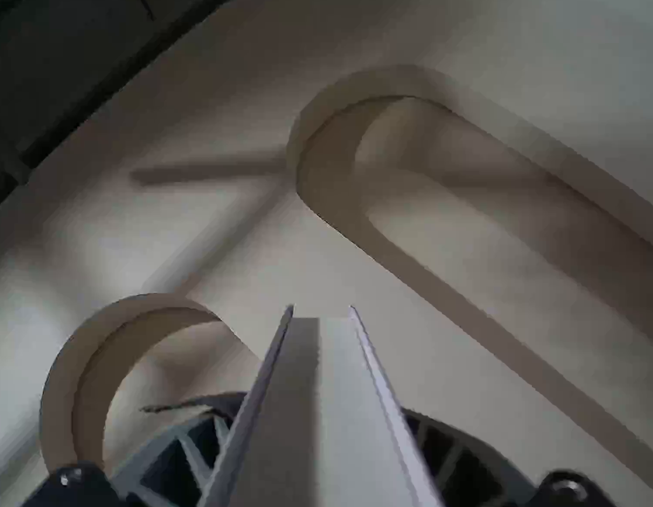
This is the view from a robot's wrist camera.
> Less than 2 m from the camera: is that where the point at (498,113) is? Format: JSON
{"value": true}
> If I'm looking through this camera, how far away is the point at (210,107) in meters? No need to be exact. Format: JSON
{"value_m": 1.8}
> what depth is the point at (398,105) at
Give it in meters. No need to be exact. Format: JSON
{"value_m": 1.9}
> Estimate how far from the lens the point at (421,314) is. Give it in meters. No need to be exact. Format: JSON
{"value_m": 1.3}
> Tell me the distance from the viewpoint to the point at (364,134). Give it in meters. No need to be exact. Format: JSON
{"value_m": 1.8}
